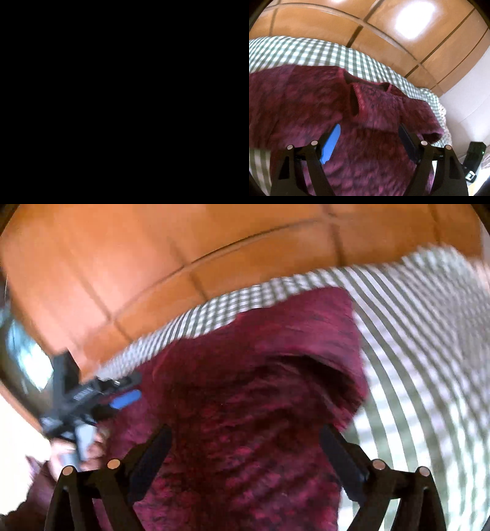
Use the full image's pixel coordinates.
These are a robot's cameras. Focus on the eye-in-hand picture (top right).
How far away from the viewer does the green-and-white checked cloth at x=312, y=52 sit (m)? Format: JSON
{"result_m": 0.187}
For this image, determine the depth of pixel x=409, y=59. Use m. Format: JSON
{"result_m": 0.399}
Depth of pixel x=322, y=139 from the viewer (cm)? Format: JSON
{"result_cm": 7.6}
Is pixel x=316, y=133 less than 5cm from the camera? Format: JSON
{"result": false}
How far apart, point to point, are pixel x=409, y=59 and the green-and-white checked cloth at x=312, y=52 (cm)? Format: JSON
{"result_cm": 41.3}
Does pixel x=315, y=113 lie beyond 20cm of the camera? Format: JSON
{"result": false}
